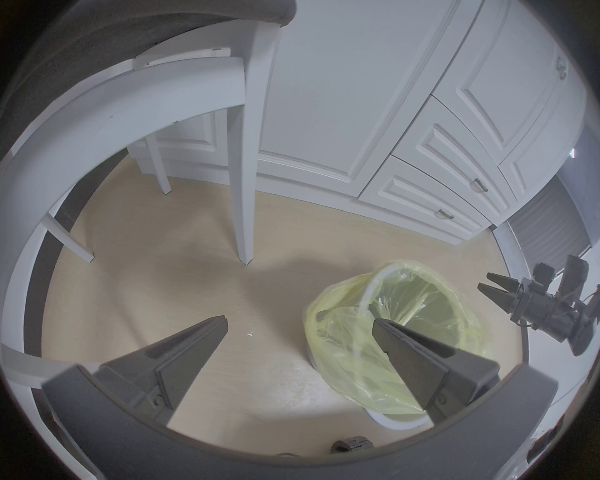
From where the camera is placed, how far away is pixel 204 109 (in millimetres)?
79

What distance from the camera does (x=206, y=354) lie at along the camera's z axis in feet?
0.23

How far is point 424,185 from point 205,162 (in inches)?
26.88

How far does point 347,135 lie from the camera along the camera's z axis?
337mm

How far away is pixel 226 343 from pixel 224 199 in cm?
40.6

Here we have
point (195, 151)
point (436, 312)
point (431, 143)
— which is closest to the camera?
point (436, 312)

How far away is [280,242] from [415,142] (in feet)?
1.48

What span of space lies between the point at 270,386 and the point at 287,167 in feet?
1.77

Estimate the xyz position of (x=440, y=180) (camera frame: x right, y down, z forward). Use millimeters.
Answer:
(444, -190, 393)

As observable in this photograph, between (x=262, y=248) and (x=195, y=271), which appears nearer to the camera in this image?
(x=195, y=271)

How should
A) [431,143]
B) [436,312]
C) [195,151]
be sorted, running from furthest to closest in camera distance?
1. [195,151]
2. [431,143]
3. [436,312]

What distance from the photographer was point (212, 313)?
31.6 centimetres

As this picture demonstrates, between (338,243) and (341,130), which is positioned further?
(338,243)

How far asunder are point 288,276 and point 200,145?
0.43 meters

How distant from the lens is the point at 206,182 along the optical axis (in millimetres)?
489

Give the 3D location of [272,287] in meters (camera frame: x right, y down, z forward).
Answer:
(-0.068, 0.113, 0.384)

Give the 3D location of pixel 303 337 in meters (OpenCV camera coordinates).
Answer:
(0.008, 0.224, 0.343)

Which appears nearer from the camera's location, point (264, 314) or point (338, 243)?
point (264, 314)

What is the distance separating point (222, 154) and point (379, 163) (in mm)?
433

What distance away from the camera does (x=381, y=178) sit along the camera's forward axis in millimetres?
432

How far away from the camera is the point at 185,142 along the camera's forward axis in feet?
1.14

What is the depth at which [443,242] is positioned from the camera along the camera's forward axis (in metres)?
0.71

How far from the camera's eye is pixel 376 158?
0.38 meters
